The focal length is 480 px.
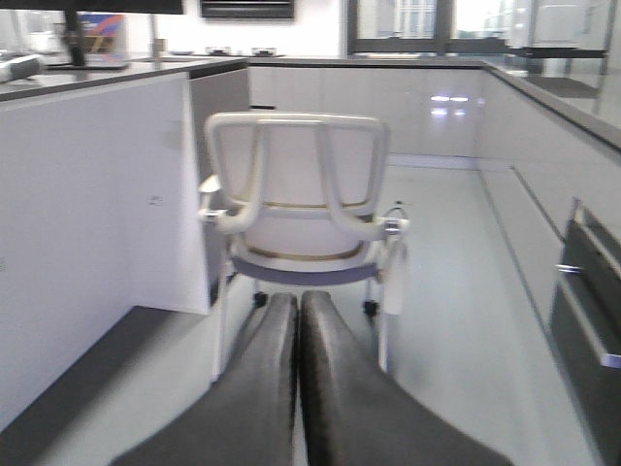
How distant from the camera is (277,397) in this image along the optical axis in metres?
0.073

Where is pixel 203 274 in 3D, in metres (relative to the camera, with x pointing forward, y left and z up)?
(1.756, 0.351, -0.226)

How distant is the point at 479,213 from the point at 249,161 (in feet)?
6.591

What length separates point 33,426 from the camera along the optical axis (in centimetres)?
131.8

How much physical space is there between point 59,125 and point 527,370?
1.606 m

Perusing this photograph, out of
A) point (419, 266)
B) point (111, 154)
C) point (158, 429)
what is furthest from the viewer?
point (419, 266)

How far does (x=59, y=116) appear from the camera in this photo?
1422mm

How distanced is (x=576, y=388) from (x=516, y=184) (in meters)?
1.065

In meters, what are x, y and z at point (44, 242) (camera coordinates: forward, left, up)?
(1.407, 0.743, -0.086)

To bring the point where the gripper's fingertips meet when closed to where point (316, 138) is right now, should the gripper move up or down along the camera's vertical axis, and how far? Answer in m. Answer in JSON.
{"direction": "up", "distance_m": 0.194}

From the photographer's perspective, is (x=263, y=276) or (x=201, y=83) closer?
(x=263, y=276)

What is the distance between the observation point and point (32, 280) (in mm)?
1377

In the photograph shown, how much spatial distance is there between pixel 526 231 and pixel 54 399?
1767 millimetres

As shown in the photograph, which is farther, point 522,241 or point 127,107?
point 522,241

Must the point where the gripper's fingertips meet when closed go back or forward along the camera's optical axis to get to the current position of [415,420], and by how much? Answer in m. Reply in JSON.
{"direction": "back", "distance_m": 0.053}

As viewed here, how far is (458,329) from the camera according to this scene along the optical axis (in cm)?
170.6

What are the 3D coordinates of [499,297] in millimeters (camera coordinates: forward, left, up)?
(1904, -791, -336)

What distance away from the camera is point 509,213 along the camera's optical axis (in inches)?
89.29

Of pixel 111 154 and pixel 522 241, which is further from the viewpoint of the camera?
pixel 522 241

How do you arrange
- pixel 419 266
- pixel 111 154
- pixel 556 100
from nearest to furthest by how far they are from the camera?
1. pixel 556 100
2. pixel 111 154
3. pixel 419 266

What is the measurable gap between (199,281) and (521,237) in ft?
4.346

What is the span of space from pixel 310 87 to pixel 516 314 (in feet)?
8.140

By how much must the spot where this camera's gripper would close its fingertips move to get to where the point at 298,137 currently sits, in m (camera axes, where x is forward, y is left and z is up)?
(0.939, 0.002, 0.197)

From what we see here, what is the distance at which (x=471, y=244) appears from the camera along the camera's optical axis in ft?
7.802

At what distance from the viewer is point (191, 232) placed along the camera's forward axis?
1701 mm

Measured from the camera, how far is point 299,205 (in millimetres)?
1169

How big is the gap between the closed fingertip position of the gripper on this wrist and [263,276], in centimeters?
119.5
